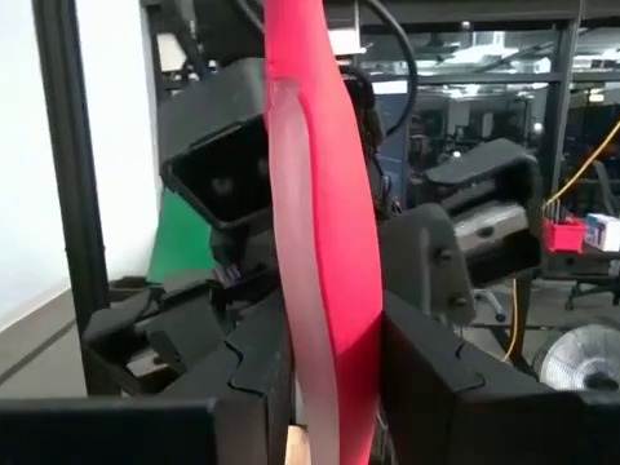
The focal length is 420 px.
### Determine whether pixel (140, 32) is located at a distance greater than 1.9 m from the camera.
Yes.

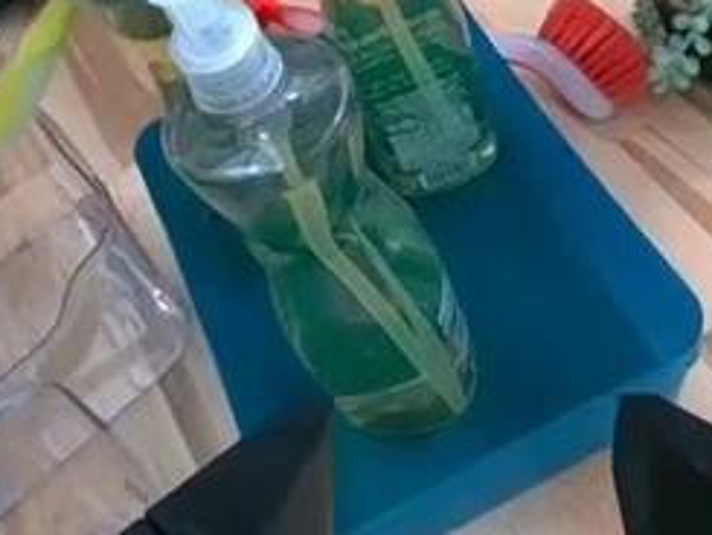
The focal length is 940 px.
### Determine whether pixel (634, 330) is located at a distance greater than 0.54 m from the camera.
No.

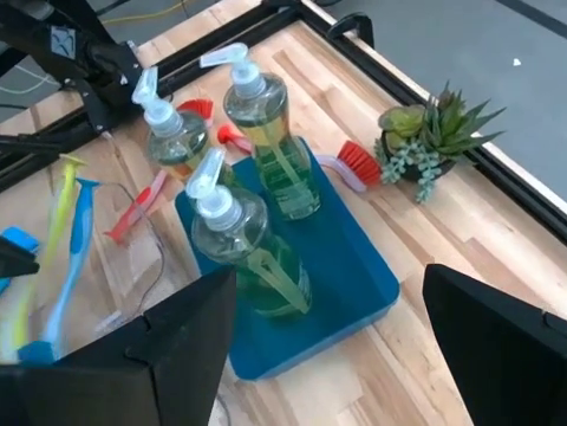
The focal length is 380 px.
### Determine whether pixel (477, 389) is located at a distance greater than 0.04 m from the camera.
Yes.

